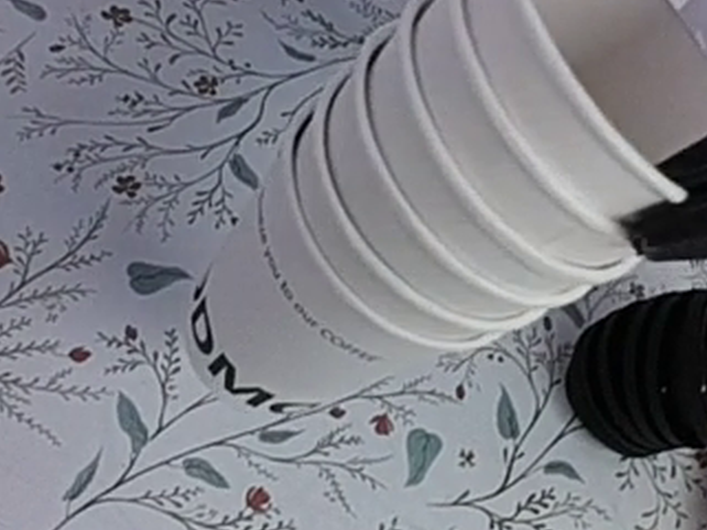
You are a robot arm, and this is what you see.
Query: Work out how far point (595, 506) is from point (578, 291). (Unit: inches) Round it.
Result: 11 inches
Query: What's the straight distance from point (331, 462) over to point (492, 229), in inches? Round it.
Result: 9 inches
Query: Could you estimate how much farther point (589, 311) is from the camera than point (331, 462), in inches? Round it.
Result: 4 inches
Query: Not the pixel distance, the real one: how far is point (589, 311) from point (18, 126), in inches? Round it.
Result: 14 inches
